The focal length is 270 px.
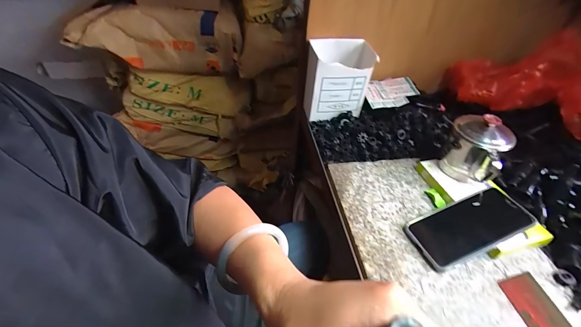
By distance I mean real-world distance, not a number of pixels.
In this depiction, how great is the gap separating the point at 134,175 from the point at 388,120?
1.571 feet

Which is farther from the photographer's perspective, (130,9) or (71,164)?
(130,9)

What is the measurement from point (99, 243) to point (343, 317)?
0.547 feet

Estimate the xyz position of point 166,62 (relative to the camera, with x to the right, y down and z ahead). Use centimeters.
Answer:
(-40.8, -33.3, 89.0)

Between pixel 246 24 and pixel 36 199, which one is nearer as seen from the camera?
pixel 36 199

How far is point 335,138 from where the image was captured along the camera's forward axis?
1.775 ft

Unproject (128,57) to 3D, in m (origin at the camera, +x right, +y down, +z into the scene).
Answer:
(-0.531, -0.345, 0.885)

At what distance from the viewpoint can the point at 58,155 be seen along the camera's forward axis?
180 millimetres

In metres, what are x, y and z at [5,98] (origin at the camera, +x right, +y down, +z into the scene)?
(-0.176, -0.040, 0.167)

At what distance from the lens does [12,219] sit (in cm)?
14.7

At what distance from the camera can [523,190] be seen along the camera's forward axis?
42.3cm

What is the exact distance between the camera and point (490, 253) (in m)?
0.368

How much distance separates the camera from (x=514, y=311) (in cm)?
31.9

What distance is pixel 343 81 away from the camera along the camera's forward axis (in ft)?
1.751

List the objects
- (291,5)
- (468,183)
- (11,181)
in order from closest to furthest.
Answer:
(11,181) < (468,183) < (291,5)

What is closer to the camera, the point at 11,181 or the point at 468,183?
the point at 11,181

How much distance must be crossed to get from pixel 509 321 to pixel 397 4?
0.579 m

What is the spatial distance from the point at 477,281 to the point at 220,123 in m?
1.011

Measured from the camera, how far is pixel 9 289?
0.145 meters

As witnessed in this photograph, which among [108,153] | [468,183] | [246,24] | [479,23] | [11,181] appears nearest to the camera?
[11,181]

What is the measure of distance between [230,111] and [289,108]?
260 millimetres

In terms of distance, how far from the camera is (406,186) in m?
0.460

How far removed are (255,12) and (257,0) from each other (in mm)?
38
